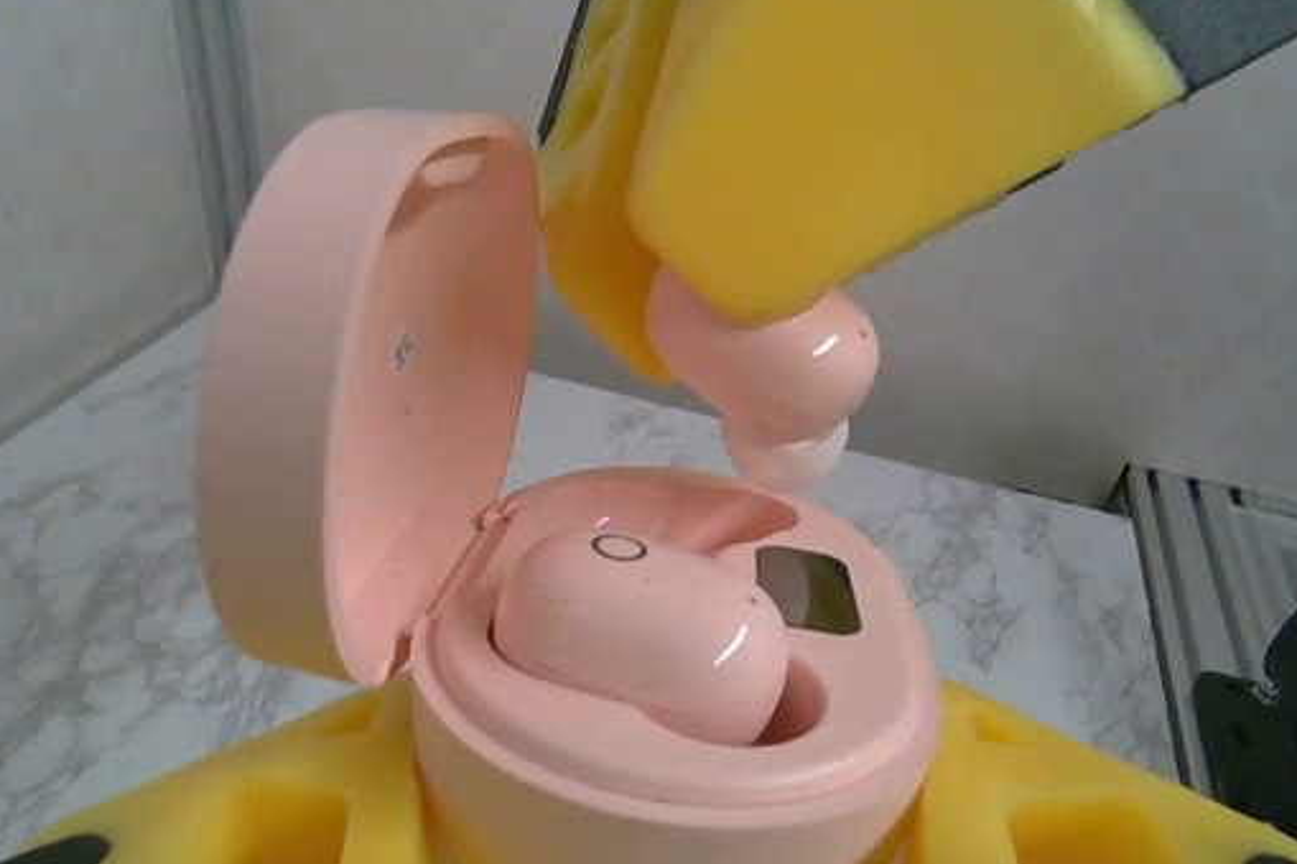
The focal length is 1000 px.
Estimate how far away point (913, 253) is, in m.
0.70
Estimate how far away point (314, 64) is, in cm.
75.2
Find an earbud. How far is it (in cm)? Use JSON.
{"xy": [605, 612], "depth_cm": 6.5}
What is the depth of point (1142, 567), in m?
0.65
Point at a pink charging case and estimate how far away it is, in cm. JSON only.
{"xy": [656, 842], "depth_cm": 5.8}
